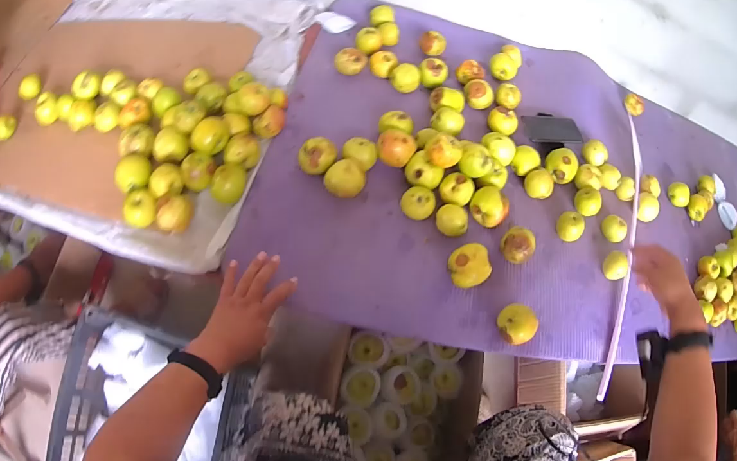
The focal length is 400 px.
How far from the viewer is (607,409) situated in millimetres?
851

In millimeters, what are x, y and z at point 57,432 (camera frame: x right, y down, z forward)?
(-586, 413, 509)

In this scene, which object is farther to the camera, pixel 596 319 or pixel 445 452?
pixel 445 452

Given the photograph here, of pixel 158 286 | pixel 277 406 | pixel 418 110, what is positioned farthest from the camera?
pixel 158 286

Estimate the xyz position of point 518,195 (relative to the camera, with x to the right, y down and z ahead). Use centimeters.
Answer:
(29.3, -6.4, 72.8)

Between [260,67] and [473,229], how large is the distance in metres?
0.56

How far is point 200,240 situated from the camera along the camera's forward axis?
1.979 ft

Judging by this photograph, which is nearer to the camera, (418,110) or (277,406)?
(277,406)

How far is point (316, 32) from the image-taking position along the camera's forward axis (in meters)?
0.86

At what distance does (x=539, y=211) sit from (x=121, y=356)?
2.922ft

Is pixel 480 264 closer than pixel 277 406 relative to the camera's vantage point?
No

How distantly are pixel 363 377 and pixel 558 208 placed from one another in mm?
501

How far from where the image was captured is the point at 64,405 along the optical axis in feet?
1.75

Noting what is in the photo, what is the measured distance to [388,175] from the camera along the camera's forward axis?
0.69 meters

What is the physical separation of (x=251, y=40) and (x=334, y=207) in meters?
0.49

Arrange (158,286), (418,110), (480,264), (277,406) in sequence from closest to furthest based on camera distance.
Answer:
(277,406)
(480,264)
(418,110)
(158,286)

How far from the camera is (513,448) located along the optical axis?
49.4 cm

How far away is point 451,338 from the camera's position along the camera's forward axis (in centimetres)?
59.3

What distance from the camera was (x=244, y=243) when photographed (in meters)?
0.61

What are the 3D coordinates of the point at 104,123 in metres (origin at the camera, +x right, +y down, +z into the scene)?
(-0.516, -0.199, 0.626)

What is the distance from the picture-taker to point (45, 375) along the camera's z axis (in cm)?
78.8

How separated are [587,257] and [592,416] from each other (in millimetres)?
516

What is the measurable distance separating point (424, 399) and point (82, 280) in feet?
2.70
